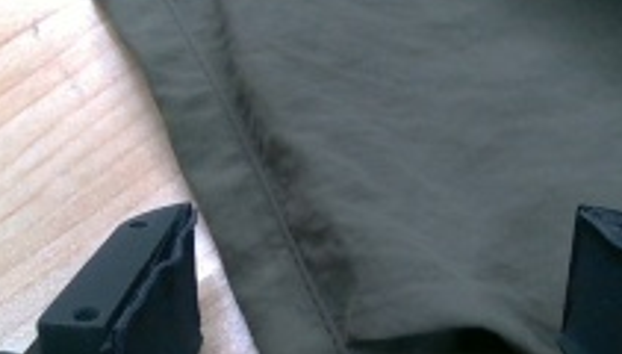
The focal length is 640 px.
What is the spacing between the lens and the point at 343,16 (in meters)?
0.129

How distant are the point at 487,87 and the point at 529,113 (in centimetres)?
1.2

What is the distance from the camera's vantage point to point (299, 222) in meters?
0.103

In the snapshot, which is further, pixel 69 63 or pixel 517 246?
pixel 69 63

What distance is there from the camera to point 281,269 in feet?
0.362

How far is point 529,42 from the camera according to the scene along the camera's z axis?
12.6 centimetres

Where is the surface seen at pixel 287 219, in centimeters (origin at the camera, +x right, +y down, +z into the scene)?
(-0.4, 0.7, 10.7)

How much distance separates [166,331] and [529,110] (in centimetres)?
7.7

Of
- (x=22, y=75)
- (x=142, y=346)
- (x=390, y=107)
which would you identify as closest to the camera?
(x=142, y=346)

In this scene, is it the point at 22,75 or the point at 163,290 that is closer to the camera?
the point at 163,290

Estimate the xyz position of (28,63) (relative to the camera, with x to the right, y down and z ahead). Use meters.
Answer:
(-0.059, -0.023, 0.136)

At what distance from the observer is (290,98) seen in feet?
0.355

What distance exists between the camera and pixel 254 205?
0.375 ft

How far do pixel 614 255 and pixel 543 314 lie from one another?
1.9 centimetres

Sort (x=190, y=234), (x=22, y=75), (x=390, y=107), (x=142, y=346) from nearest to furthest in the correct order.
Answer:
(x=142, y=346) → (x=190, y=234) → (x=390, y=107) → (x=22, y=75)

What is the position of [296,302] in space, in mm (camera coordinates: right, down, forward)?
(-2, 21, 108)

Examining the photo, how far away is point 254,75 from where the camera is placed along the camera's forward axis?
0.401 ft

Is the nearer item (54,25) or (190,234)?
(190,234)

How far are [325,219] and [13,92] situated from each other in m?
0.075

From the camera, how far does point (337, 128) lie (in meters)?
0.106

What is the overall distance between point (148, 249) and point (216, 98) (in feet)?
0.163

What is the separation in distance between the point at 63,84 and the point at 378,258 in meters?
0.078

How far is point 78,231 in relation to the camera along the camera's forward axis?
0.117 m
